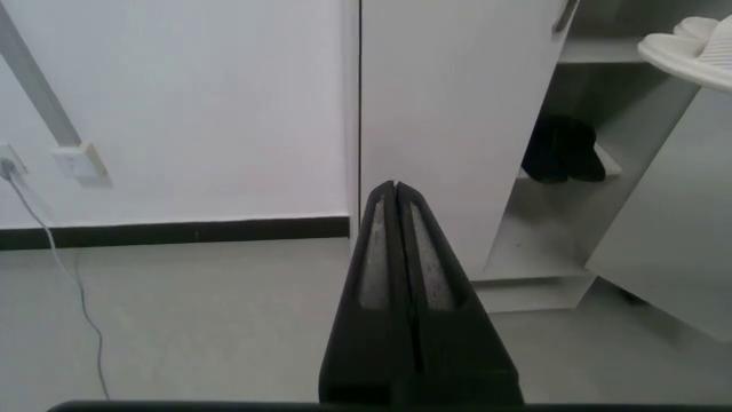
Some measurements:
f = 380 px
camera range to the surface at 357,82: 458 mm
closer: the surface at 97,223 or the surface at 94,129: The surface at 94,129
the surface at 468,222 distance to camera: 668 mm
d(the surface at 364,164, the surface at 94,129): 650 mm
nearer to lens (the surface at 364,164 / the surface at 263,309): The surface at 364,164
measured depth of the surface at 253,148: 865 mm
line length the surface at 468,222 to the surface at 357,82: 336 mm
